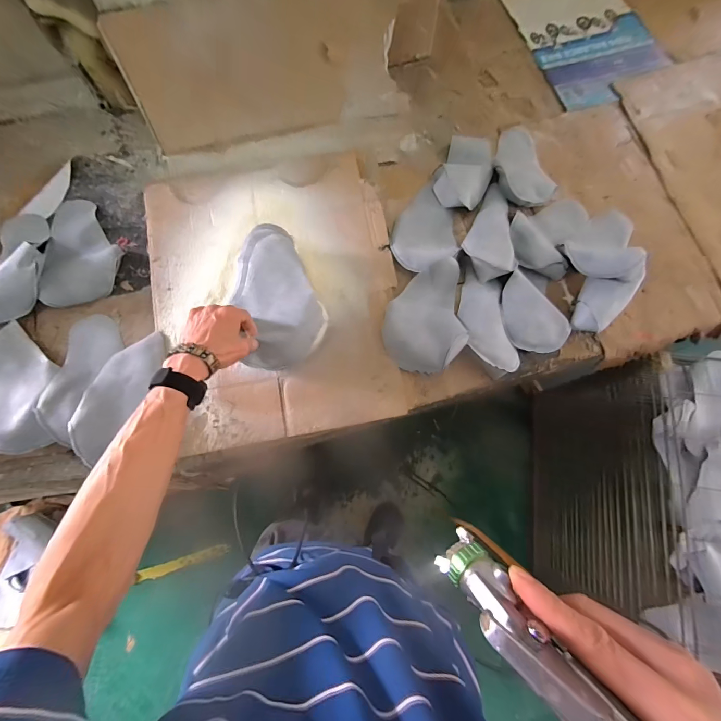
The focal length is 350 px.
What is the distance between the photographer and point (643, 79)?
1019 millimetres

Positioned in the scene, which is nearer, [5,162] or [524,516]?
[5,162]

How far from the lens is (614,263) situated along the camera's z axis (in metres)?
0.753

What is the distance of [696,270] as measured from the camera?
83.5 cm

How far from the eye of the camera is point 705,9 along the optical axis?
111.3 cm

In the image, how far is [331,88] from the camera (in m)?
0.823

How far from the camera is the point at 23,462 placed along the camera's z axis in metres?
0.697

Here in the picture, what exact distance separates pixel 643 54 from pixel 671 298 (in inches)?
29.93

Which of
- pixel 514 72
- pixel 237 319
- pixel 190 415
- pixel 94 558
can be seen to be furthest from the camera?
pixel 514 72

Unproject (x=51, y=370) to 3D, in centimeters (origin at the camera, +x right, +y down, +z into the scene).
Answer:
(-60.2, 1.9, 67.7)

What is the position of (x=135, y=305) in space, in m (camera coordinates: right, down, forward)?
(-0.486, -0.120, 0.751)

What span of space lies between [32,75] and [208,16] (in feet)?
1.478

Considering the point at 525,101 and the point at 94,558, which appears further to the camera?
the point at 525,101

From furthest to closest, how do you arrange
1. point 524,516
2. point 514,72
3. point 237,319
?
point 524,516 → point 514,72 → point 237,319

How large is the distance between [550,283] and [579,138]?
0.515m

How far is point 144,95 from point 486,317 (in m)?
0.871

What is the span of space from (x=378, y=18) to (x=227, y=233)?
58.0 centimetres

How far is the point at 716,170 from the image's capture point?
942 millimetres

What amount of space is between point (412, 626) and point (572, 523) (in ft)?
3.105

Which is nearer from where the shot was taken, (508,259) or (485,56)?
(508,259)

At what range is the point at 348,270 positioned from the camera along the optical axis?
0.767 metres

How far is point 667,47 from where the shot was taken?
3.539 feet

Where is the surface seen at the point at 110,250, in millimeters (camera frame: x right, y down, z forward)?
(-546, -241, 760)
